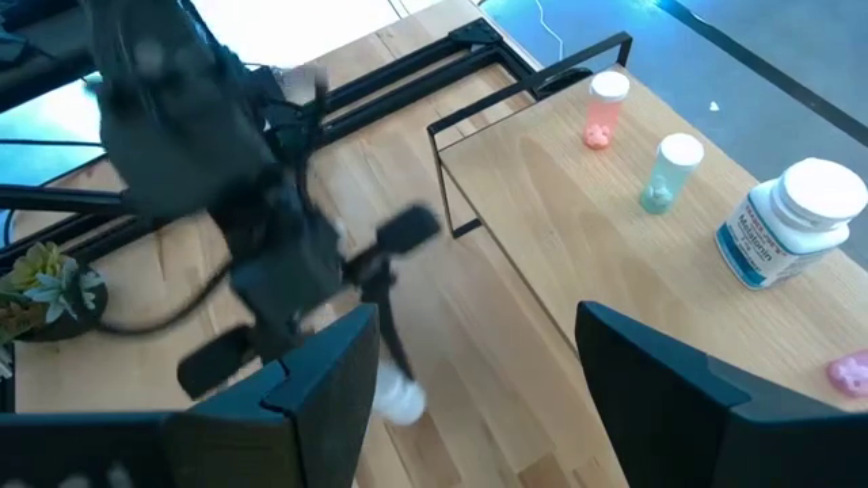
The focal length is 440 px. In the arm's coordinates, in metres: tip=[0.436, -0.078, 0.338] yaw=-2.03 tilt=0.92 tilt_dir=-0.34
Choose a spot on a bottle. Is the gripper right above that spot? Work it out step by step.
Bottle: at (784, 228)
Where the gripper would land: (513, 460)
Offset right in the image ≈ 0.168 m
Offset up in the image ≈ 0.099 m
Image right, in the arm's axes = (cos(yaw), sin(yaw)) = (cos(-2.03), sin(-2.03)) = (-0.443, -0.896)
Image up, in the arm's axes = (-sin(yaw), cos(yaw)) = (0.896, -0.443)
Move = offset right × image right + offset up × image up = 0.168 × (-0.443, -0.896) + 0.099 × (0.896, -0.443) = (0.014, -0.194) m
New position = tip + move = (0.436, -0.078) + (0.014, -0.194) = (0.450, -0.272) m
Length of the move = √(0.014² + (-0.194)²) = 0.195 m
Lined up (within 0.02 m)? 0.195 ≥ 0.02, so no
